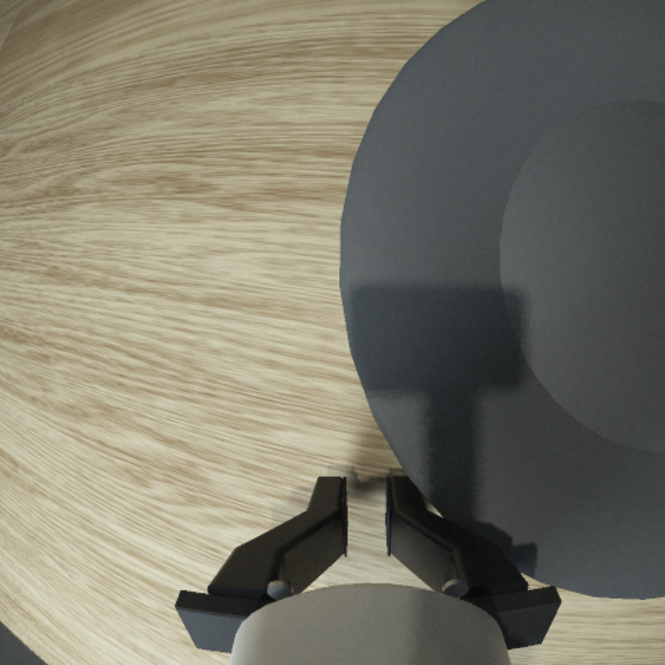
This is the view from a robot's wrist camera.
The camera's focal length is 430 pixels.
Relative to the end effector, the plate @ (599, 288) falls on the right.
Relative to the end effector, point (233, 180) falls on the left.
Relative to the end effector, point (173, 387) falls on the left.
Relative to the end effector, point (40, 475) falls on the left.
